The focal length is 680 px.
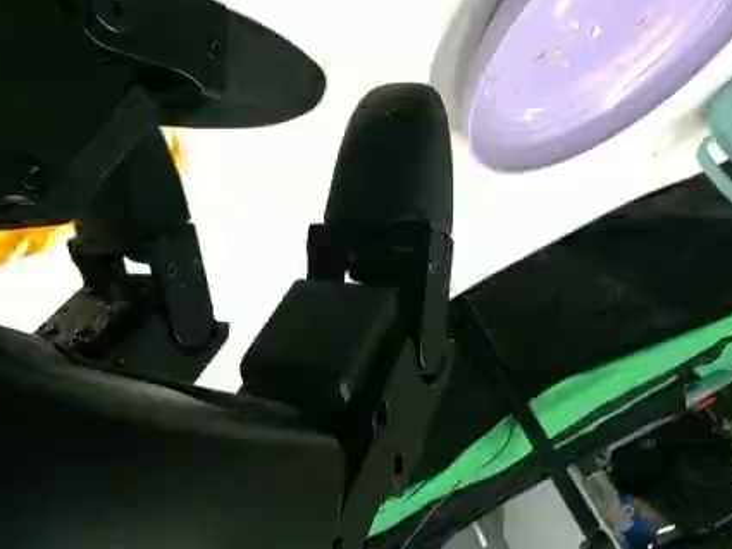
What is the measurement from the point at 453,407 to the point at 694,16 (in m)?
0.560

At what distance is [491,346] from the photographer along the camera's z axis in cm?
85.5

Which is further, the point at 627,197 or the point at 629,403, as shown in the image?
the point at 629,403

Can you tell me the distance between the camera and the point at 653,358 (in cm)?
93.2

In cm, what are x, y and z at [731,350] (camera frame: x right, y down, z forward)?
(64.6, 13.5, 119.4)

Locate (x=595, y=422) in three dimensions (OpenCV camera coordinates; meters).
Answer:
(0.382, 0.248, 1.125)

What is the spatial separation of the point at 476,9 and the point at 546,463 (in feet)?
2.189

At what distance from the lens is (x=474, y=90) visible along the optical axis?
1.041 feet

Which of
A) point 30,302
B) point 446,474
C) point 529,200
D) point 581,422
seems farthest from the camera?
point 581,422

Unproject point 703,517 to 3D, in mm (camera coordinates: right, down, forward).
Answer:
(1409, 1016, 2800)

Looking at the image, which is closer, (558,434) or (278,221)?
(278,221)

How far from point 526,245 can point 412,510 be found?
19.63 inches

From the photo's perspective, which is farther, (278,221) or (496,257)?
(496,257)

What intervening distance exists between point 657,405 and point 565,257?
0.580 meters

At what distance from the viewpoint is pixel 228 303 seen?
41.5 cm

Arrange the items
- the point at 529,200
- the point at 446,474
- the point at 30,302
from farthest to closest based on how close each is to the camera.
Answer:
the point at 446,474
the point at 529,200
the point at 30,302

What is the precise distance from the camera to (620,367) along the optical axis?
89.7 cm

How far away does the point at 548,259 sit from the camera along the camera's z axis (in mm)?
907

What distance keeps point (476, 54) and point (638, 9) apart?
0.378 feet

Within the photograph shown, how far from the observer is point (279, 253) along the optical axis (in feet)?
1.311

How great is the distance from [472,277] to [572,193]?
11.2cm

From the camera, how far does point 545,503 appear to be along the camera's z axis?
1.679 metres

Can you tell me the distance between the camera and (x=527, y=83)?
1.208 feet
